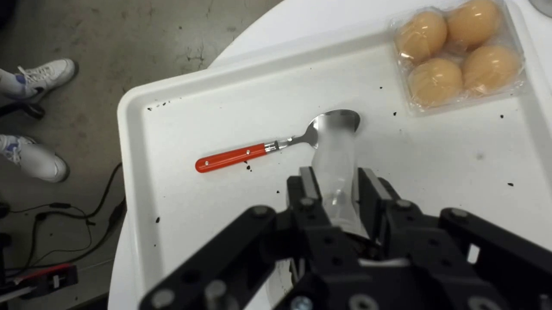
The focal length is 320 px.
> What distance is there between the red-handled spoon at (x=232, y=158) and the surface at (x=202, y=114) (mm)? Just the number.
73
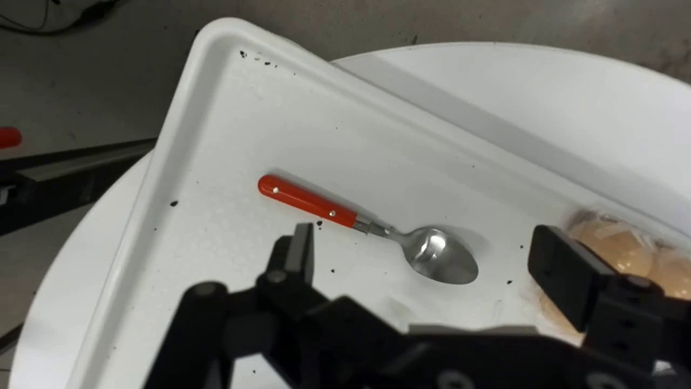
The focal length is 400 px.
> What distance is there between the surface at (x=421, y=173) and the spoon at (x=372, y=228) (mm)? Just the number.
64
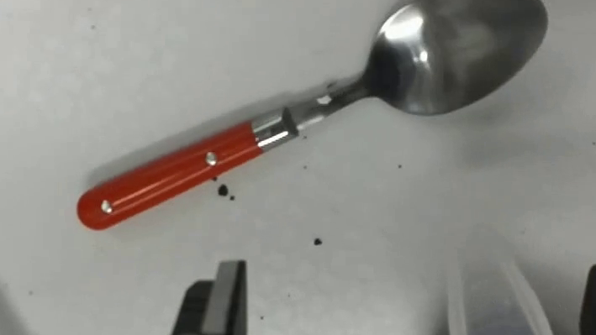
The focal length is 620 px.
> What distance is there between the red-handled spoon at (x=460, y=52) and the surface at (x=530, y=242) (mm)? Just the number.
84
